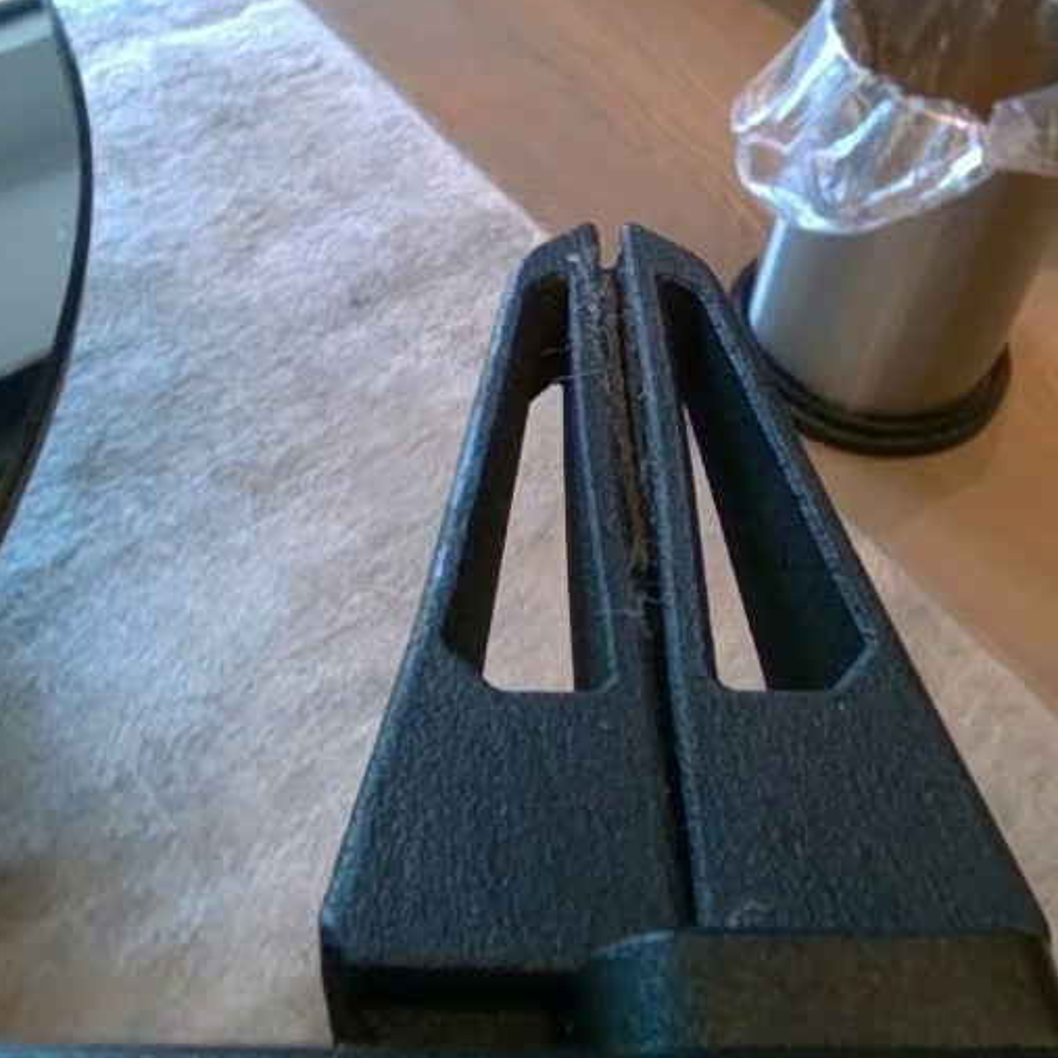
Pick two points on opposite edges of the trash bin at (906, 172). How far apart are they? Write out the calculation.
Real size ≈ 23.1 cm
Endpoints: (748, 85), (1046, 249)
Size in pixels = √((1046 − 748)² + (249 − 85)²) = 340 px
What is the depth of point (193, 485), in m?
0.987
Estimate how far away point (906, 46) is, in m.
0.974
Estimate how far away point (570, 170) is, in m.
1.257
